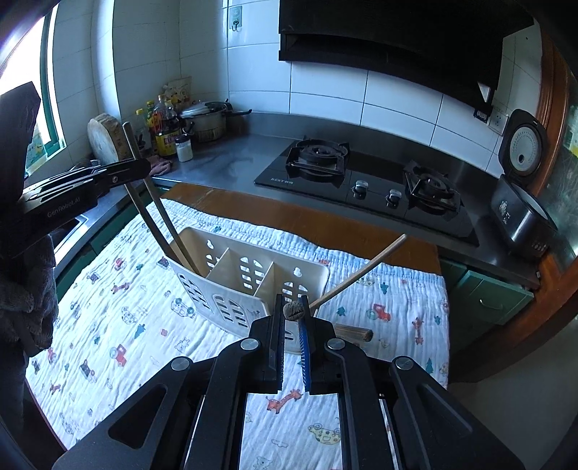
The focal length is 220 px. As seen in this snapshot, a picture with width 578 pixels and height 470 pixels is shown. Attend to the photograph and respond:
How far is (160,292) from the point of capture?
361 mm

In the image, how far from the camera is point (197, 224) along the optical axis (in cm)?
49.7

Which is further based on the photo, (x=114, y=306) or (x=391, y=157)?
(x=391, y=157)

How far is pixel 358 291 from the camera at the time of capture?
380 millimetres

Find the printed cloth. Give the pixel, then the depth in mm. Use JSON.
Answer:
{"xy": [119, 325], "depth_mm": 299}

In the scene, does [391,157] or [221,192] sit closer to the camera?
[221,192]

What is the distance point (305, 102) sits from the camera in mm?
842

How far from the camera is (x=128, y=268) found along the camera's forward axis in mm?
395

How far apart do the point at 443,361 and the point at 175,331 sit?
0.45m

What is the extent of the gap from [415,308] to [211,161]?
31.68 inches

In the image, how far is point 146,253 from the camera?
0.43 metres

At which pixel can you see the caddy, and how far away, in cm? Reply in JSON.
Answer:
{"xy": [249, 286], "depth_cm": 31.5}

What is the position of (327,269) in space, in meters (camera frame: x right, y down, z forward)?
(0.042, 0.024, 0.231)

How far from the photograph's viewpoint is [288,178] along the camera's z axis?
0.68 m

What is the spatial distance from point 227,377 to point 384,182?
0.78 m

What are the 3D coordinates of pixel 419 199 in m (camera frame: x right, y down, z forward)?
(0.443, -0.158, 0.649)

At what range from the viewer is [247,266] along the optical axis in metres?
0.29

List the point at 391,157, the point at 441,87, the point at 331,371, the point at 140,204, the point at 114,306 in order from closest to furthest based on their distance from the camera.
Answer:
1. the point at 331,371
2. the point at 140,204
3. the point at 114,306
4. the point at 441,87
5. the point at 391,157

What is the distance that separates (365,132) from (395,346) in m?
0.85
